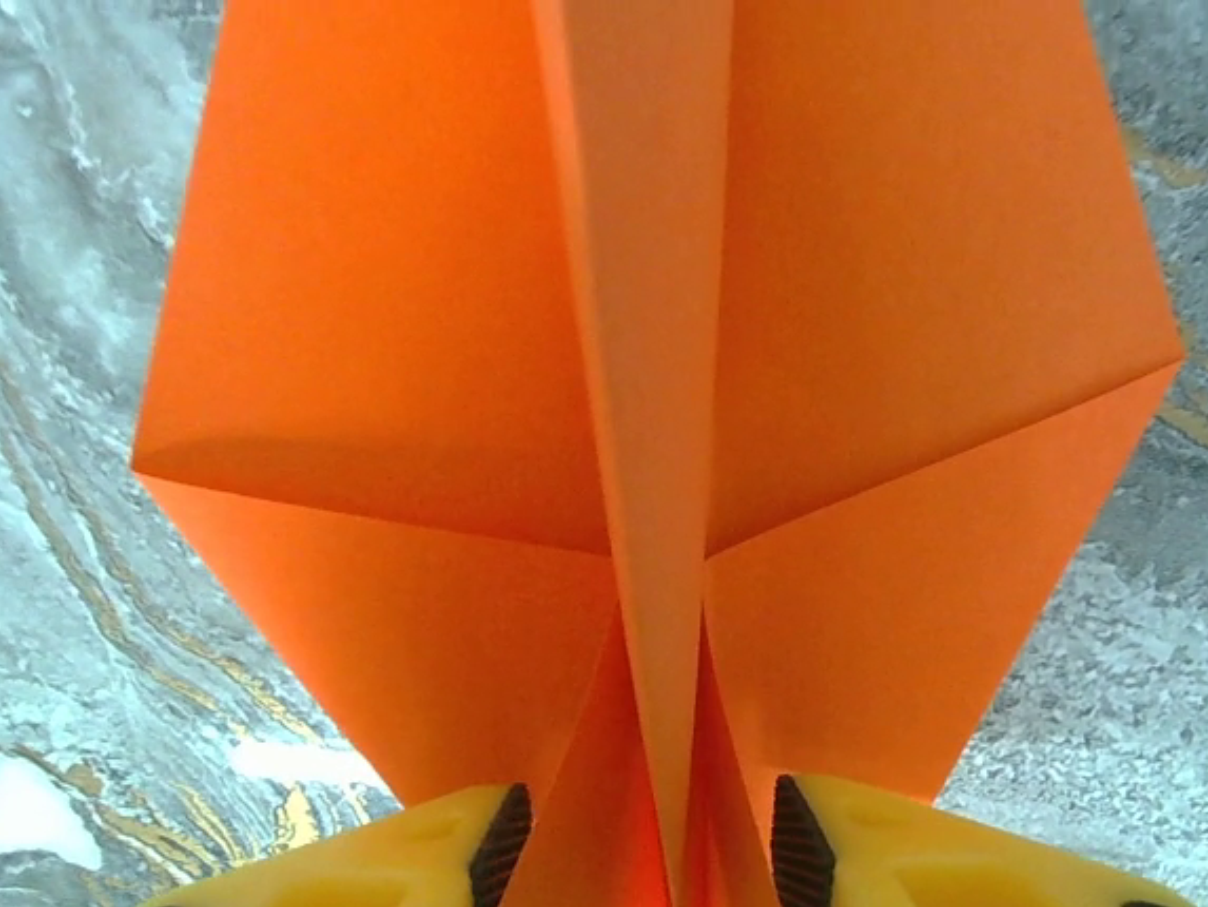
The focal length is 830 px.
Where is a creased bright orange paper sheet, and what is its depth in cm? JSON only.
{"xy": [540, 332], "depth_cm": 9.0}
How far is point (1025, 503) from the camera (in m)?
0.092
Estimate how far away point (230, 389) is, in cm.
9.1
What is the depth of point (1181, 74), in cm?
8.6
